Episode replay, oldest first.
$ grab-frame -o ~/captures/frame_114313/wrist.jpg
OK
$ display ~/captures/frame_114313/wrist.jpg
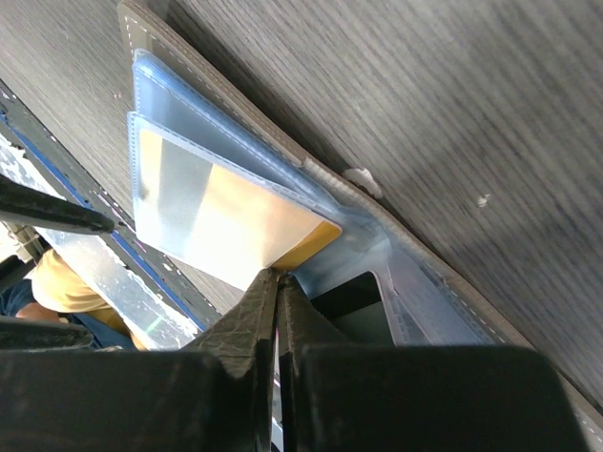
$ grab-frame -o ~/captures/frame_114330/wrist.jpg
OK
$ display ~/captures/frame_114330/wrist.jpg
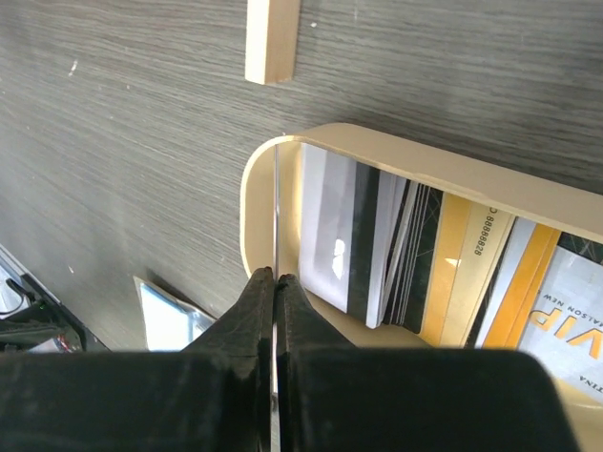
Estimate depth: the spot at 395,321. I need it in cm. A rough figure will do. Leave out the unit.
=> 20
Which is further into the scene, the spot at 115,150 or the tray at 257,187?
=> spot at 115,150
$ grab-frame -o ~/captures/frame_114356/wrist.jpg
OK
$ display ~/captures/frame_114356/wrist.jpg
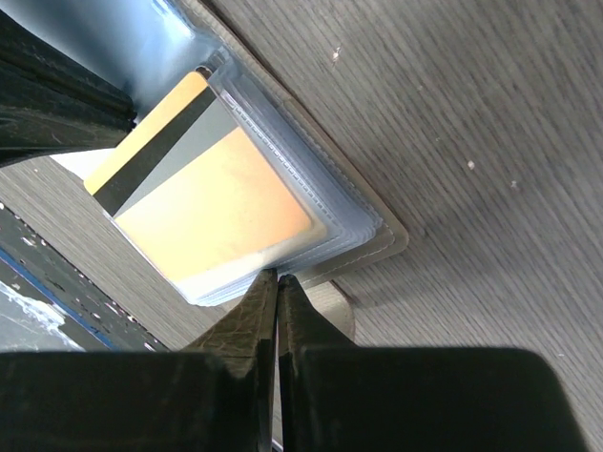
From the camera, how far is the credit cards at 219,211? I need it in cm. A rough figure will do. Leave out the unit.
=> 14
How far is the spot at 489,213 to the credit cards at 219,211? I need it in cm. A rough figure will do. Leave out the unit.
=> 8
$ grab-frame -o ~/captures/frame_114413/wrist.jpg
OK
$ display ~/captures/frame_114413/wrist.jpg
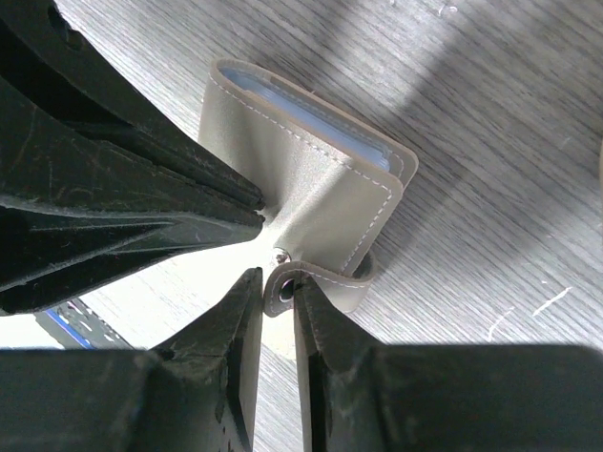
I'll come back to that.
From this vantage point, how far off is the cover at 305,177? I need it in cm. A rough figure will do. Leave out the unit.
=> 13
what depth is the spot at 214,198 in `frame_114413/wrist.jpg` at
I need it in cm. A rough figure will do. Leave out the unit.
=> 11
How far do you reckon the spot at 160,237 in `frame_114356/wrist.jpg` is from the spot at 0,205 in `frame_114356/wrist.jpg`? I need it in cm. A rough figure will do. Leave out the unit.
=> 14
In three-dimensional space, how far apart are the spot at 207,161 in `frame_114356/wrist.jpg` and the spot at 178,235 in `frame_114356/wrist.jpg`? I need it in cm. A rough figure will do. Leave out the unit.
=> 4
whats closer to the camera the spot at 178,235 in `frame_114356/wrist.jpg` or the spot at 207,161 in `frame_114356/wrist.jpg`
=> spot at 207,161 in `frame_114356/wrist.jpg`
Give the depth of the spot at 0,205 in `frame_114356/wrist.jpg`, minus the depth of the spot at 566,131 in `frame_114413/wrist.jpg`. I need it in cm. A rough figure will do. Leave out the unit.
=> 12
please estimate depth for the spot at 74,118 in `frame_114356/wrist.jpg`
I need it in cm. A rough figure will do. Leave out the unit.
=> 11
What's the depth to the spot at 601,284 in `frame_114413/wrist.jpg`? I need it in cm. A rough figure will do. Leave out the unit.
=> 13
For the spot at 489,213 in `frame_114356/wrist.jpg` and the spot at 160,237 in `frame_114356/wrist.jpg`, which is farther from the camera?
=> spot at 160,237 in `frame_114356/wrist.jpg`
